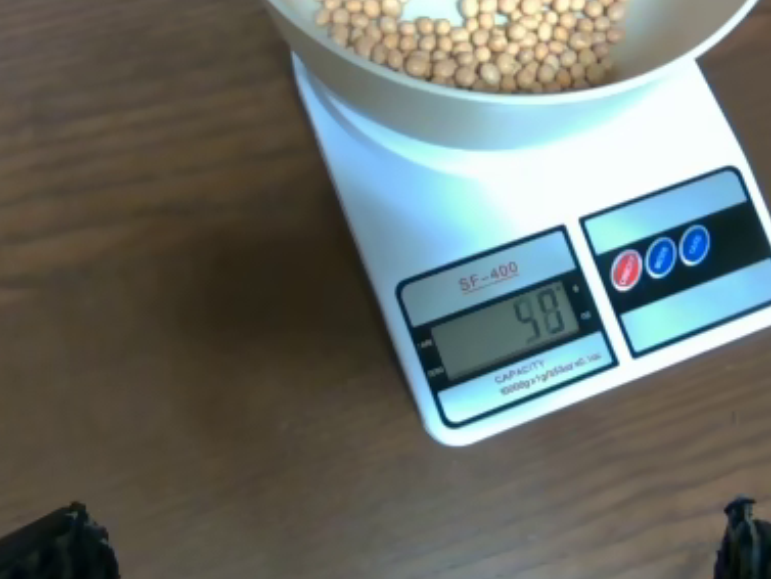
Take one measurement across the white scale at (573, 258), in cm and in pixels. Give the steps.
True size ≈ 15.2 cm
Opposite edges: (362, 260), (727, 122)
Size in the image = √((727 − 362)² + (260 − 122)²) = 390 px
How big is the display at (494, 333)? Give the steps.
True size ≈ 5.0 cm
Opposite edges: (441, 354), (569, 305)
Size in the image = √((569 − 441)² + (354 − 305)²) = 137 px
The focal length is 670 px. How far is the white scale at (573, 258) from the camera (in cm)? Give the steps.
Distance from the camera = focal length × true size / size in the image = 670 × 15.2 / 390 = 26.1 cm
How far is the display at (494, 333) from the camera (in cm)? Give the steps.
Distance from the camera = focal length × true size / size in the image = 670 × 5.0 / 137 = 24.5 cm
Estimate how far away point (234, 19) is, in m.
0.282
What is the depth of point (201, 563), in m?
0.232
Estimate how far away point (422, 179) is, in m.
0.245
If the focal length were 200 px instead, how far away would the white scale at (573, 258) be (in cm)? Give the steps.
Distance from the camera = focal length × true size / size in the image = 200 × 15.2 / 390 = 7.8 cm
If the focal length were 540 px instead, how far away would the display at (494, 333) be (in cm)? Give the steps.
Distance from the camera = focal length × true size / size in the image = 540 × 5.0 / 137 = 19.7 cm
